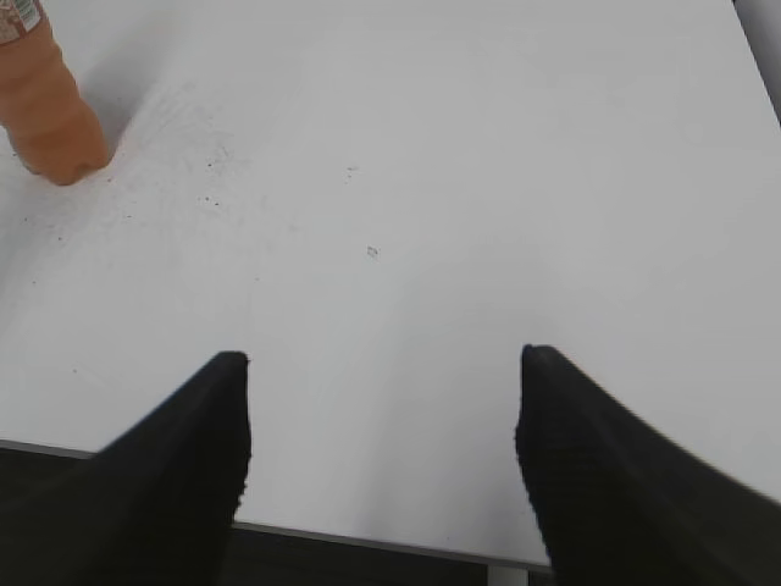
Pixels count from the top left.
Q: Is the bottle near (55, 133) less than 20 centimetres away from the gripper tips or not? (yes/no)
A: No
